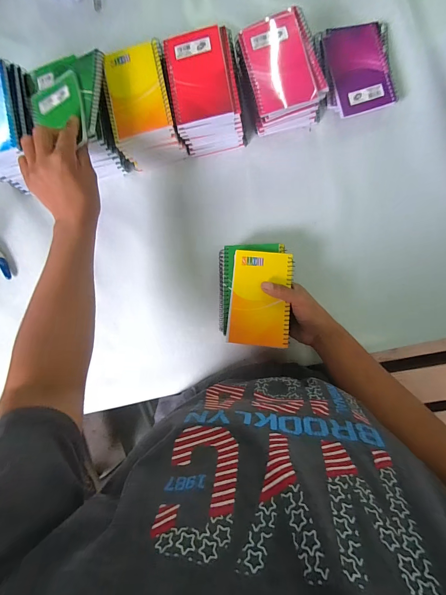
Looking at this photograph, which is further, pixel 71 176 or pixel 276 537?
pixel 71 176

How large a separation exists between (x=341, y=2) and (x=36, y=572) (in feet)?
2.510

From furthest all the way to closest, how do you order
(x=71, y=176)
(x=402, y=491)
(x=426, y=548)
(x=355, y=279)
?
(x=355, y=279) → (x=71, y=176) → (x=402, y=491) → (x=426, y=548)

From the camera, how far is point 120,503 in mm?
186

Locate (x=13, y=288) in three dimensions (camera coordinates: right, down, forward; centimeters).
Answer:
(-36.7, -1.5, 50.4)

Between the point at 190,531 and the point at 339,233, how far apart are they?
42.5cm

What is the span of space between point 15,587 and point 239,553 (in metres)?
0.119

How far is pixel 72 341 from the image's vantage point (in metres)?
0.324

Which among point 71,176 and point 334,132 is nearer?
point 71,176

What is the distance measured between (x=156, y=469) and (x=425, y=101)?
613 millimetres

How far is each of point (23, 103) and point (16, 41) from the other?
0.302 m

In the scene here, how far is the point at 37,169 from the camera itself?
33.6 cm

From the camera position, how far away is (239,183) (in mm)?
476

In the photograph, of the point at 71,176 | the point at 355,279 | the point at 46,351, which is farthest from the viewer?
the point at 355,279

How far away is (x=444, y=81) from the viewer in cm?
44.7

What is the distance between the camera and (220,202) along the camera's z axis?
0.478m

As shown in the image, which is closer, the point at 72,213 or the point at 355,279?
the point at 72,213

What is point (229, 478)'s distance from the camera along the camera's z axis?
205 millimetres

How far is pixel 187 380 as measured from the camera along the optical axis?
1.522ft

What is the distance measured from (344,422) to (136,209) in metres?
0.435

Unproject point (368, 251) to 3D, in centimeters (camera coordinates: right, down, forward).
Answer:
(22.8, -7.2, 45.3)

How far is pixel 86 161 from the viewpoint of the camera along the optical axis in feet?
1.207

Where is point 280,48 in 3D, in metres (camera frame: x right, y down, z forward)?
(0.081, -0.350, 0.406)
